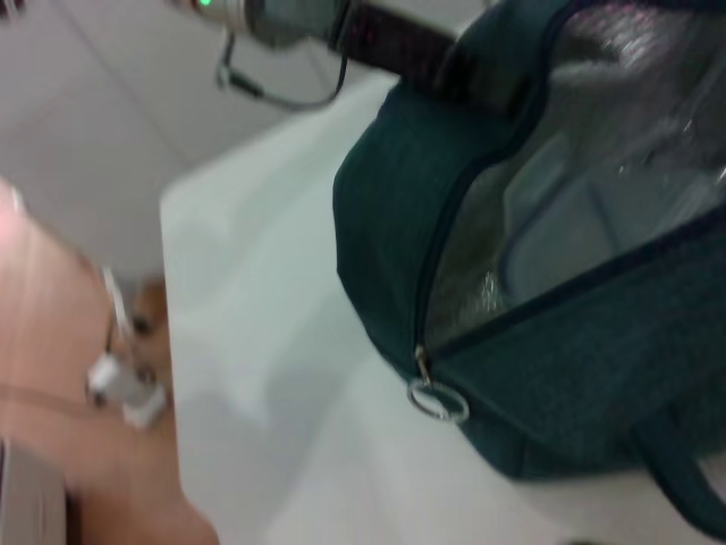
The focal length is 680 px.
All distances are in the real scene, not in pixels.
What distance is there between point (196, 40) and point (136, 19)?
11.3 centimetres

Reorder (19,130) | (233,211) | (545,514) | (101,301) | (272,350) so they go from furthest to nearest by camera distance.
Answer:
1. (101,301)
2. (19,130)
3. (233,211)
4. (272,350)
5. (545,514)

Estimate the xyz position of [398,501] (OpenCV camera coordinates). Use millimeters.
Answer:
(16, 126, 384)

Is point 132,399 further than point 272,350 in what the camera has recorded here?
Yes

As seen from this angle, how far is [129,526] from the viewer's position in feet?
4.736

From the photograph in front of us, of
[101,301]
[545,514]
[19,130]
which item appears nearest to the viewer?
[545,514]

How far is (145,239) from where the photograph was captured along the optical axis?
1.603m

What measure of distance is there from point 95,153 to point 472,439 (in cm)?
128.6

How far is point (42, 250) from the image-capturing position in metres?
2.227

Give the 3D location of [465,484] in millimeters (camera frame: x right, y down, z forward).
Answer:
(51, 112, 369)

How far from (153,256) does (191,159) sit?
27.3 centimetres

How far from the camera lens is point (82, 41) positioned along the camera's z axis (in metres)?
1.294

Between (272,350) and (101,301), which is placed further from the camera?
(101,301)

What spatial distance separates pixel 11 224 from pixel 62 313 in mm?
606

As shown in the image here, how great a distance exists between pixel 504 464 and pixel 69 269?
6.611ft

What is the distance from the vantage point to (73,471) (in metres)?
1.607

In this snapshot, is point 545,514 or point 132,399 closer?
point 545,514

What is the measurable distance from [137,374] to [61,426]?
0.926 ft

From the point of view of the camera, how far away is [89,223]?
1.522 meters

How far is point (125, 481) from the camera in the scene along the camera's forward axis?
1528 millimetres

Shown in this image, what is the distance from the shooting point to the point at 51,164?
1.415m

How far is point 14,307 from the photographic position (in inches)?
82.57

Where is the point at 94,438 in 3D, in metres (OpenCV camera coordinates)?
(-0.656, 0.390, 1.647)
